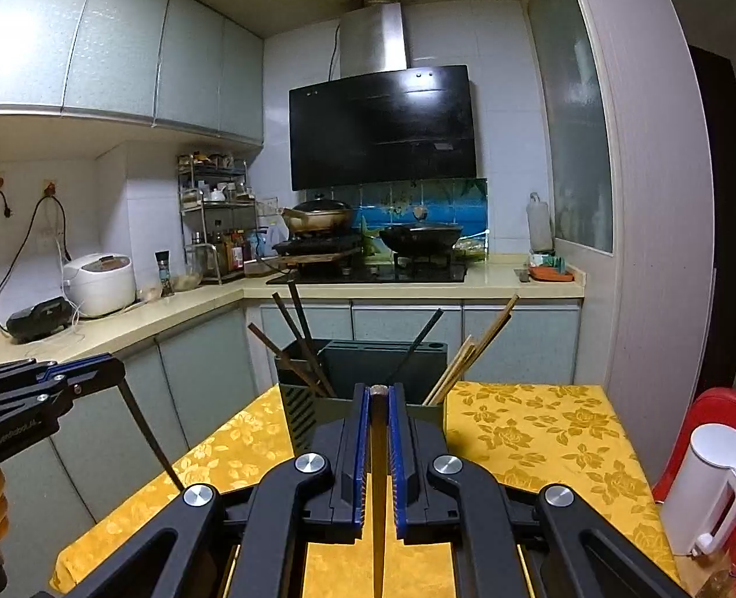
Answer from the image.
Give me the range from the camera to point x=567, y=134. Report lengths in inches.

41.1 inches

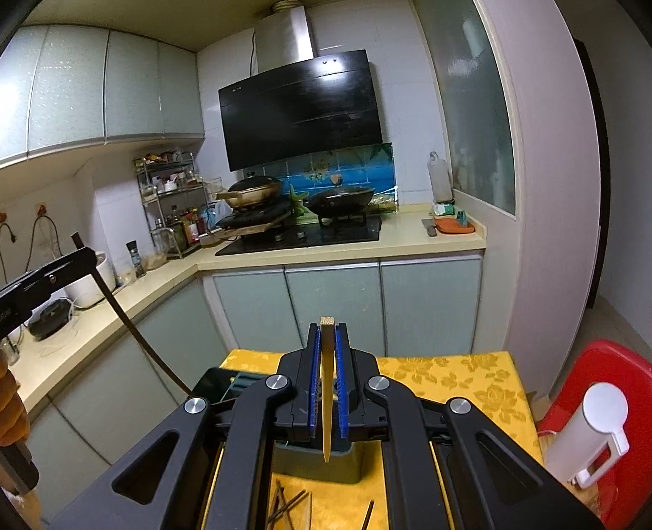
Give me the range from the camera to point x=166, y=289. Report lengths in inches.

35.5 inches

